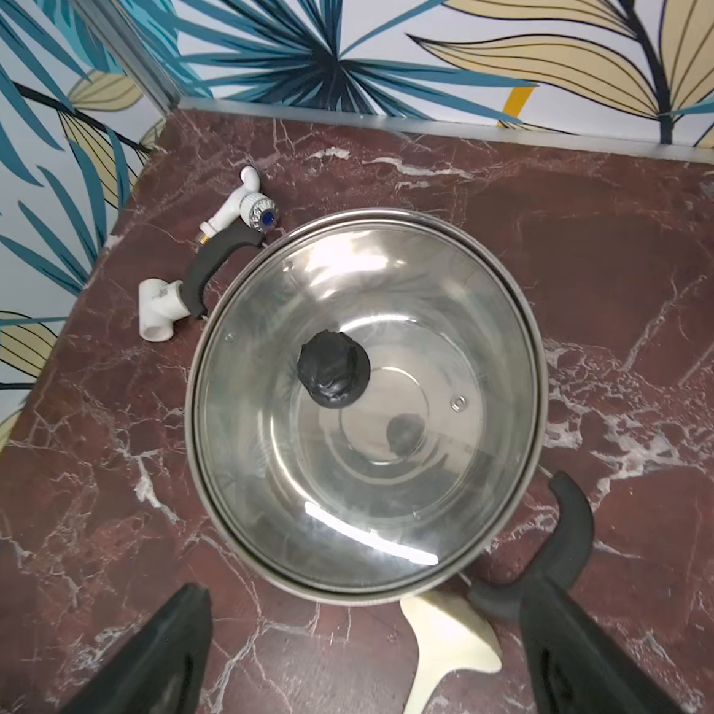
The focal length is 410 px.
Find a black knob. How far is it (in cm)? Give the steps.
Position in the image: (333, 369)
Opposite edges: (308, 341), (359, 396)
Size in pixels = √((359 − 308)² + (396 − 341)²) = 75 px
True size ≈ 4.6 cm
Depth = focal length × true size / size in pixels = 410 × 4.6 / 75 = 25.1 cm
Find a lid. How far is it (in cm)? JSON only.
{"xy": [395, 318], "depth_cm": 38.3}
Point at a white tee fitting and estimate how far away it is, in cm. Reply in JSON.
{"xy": [161, 308], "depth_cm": 46.3}
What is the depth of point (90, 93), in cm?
55.6
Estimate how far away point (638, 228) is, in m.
0.382
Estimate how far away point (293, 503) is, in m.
0.371
